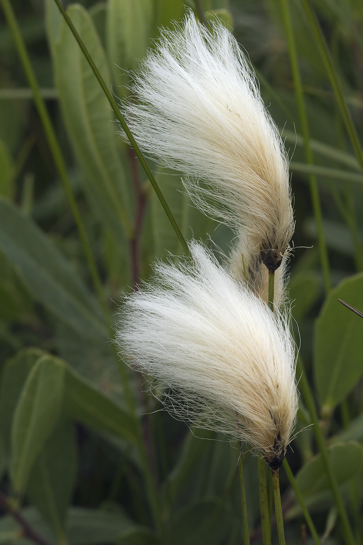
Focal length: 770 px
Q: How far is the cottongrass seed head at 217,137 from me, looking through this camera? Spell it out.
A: one hundred fourteen millimetres
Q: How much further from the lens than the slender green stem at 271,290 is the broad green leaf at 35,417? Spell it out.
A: fifty-one millimetres
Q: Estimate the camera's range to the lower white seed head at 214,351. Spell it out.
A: one hundred eight millimetres
